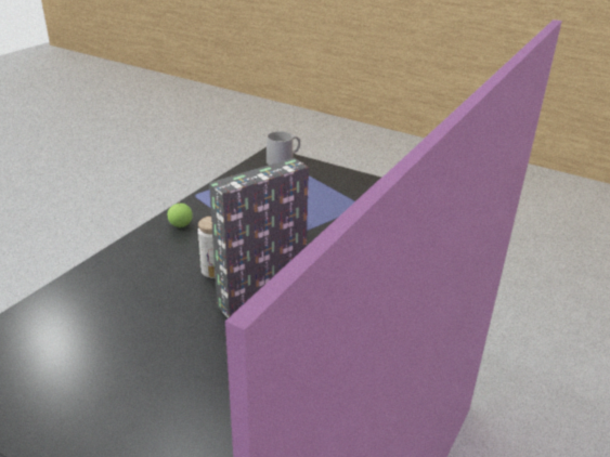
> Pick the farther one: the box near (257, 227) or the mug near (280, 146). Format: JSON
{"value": "mug"}
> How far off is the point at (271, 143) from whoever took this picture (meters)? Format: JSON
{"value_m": 1.9}
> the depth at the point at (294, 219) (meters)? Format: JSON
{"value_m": 1.3}
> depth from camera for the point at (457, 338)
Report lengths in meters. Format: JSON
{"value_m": 1.5}
